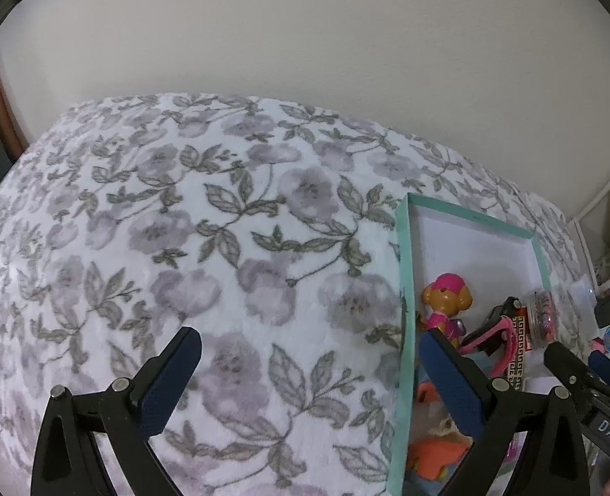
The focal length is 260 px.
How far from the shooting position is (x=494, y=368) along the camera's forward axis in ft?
0.56

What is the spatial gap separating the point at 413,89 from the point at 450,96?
65 millimetres

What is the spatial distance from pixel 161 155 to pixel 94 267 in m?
0.17

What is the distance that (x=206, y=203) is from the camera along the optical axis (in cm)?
26.2

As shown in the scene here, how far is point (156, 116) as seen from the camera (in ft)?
1.15

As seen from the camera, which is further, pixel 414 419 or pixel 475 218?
pixel 475 218

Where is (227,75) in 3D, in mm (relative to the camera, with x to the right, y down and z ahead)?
(-140, -312, 376)

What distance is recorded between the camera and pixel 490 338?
186 millimetres

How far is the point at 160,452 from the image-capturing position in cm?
13.5

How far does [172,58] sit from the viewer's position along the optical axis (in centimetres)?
34.9

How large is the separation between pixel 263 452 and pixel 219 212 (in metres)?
0.23

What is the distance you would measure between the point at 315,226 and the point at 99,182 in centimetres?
30.4

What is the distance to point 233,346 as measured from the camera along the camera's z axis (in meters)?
0.19

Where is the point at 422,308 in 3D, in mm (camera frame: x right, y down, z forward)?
(111, 57, 222)

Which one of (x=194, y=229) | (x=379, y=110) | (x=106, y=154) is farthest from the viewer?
(x=379, y=110)

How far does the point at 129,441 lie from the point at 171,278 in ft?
0.64

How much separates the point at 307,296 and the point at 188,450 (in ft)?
0.56

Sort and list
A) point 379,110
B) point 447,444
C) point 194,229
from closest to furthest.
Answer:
1. point 447,444
2. point 194,229
3. point 379,110

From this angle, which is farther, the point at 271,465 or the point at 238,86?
the point at 238,86

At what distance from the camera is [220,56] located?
34.7 cm

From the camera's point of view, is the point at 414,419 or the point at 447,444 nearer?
the point at 447,444

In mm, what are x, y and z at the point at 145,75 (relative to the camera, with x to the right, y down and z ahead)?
(-334, -366, 374)

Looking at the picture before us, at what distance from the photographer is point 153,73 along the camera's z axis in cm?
37.4
